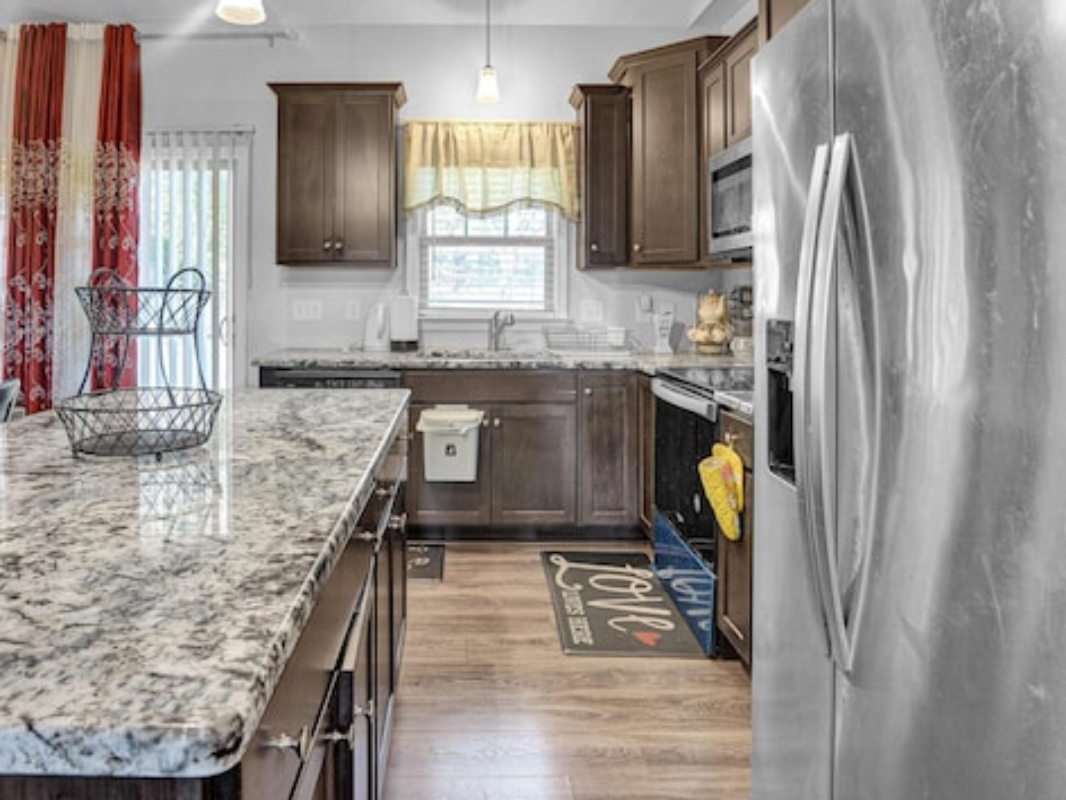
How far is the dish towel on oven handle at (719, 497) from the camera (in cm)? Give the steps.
Endpoints: (719, 442), (727, 540)
Real size ≈ 28.2 cm
Size in the image = sqrt((727 - 719)^2 + (540 - 442)^2) = 98 px
Focal length ≈ 810 px
Depth = focal length * real size / size in the image = 810 * 28.2 / 98 = 233.1 cm
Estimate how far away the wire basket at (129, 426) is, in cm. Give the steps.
Endpoints: (56, 411), (222, 403)
Real size ≈ 27.3 cm
Size in the image = sqrt((222 - 56)^2 + (411 - 403)^2) = 166 px
Depth = focal length * real size / size in the image = 810 * 27.3 / 166 = 133.2 cm
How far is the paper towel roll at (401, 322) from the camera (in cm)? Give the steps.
Endpoints: (403, 294), (404, 351)
Real size ≈ 30.3 cm
Size in the image = sqrt((404 - 403)^2 + (351 - 294)^2) = 57 px
Depth = focal length * real size / size in the image = 810 * 30.3 / 57 = 430.6 cm
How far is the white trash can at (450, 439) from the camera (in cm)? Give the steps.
Endpoints: (450, 404), (450, 483)
Real size ≈ 35.6 cm
Size in the image = 483 - 404 = 79 px
Depth = focal length * real size / size in the image = 810 * 35.6 / 79 = 365.0 cm
